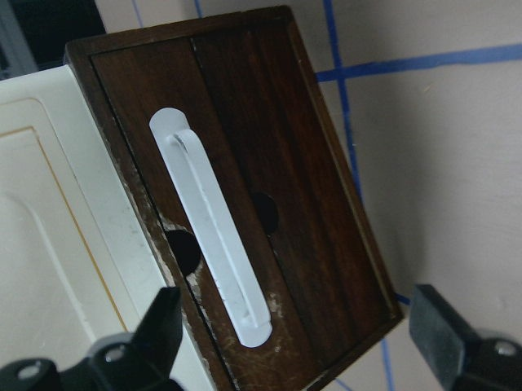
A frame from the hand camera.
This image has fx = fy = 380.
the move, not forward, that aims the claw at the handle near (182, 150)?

3.1 inches to the left, 1.7 inches up.

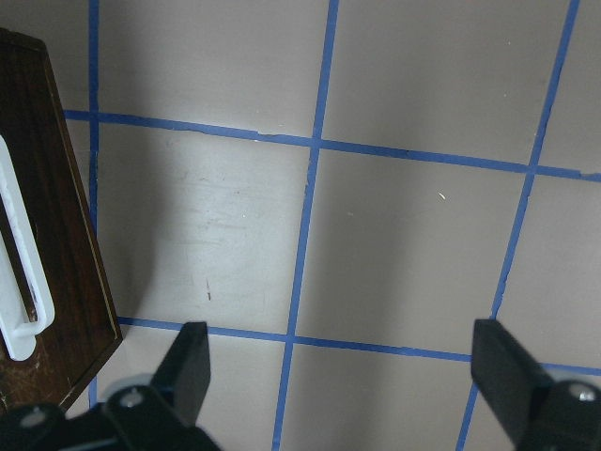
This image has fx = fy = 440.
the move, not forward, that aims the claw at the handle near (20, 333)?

9.5 inches to the left, 3.3 inches down.

